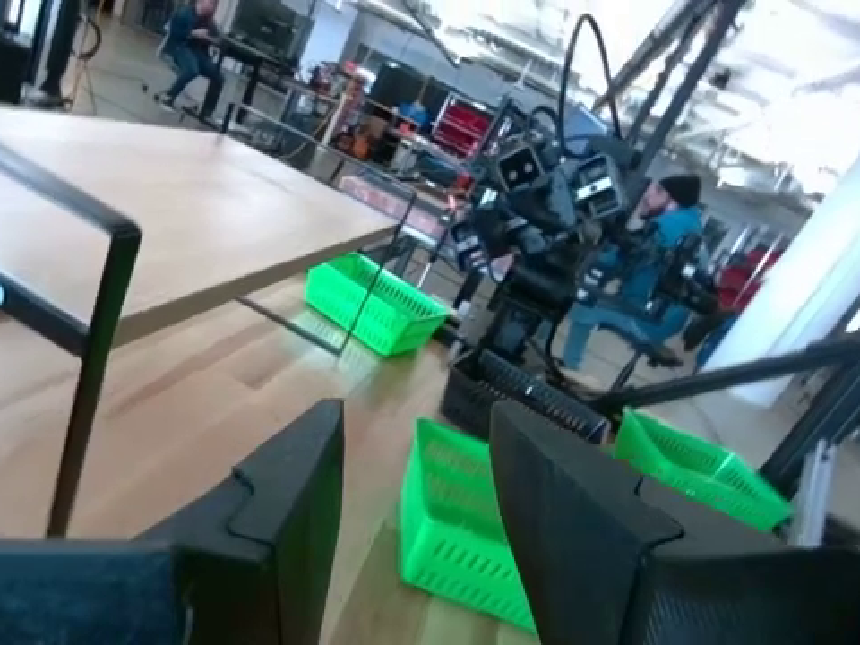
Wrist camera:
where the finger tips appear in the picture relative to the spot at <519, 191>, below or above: below
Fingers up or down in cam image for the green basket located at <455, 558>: down
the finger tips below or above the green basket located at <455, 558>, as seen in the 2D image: above
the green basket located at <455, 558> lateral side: right
